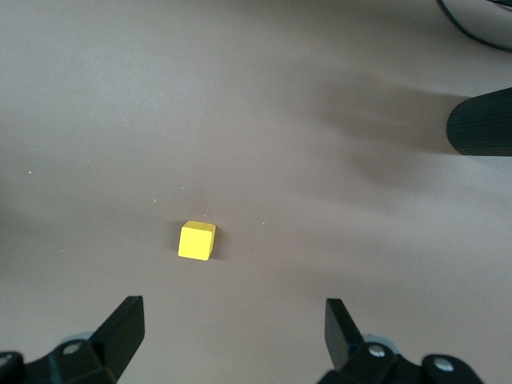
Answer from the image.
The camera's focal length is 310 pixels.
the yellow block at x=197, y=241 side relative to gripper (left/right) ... left
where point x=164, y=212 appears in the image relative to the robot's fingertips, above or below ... above
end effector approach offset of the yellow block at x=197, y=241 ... 328 mm
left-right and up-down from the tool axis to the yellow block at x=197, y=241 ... left: 83 mm, then down: 55 mm
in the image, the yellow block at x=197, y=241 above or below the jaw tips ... above
